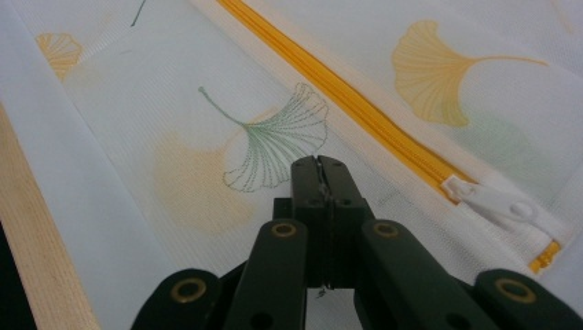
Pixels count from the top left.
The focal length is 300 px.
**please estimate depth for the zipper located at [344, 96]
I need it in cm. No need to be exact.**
Around 13 cm.

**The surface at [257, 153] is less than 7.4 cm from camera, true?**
nope

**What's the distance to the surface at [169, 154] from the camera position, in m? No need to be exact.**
0.13 m from the camera.

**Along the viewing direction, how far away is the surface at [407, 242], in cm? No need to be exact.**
About 6 cm.

